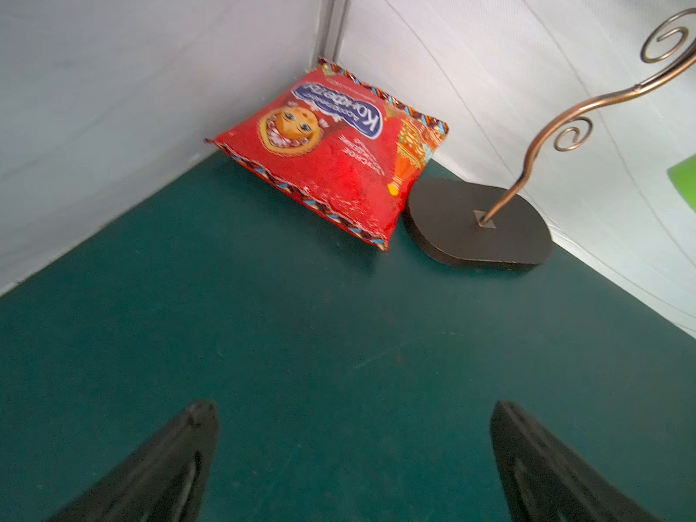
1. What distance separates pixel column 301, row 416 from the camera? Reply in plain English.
The depth is 22.5 centimetres.
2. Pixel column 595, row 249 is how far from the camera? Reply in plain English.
The depth is 40.8 centimetres.
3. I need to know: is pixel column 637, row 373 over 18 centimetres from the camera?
yes
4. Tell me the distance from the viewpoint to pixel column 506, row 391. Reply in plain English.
The depth is 28.2 centimetres.
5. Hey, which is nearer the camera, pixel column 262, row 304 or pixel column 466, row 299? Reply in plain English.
Pixel column 262, row 304, it seems.
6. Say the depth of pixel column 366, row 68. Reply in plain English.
42.1 centimetres from the camera.
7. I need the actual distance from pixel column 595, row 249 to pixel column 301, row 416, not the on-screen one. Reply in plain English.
44.9 centimetres or so.
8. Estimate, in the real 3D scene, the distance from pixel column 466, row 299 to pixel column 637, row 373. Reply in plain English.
~23.1 centimetres
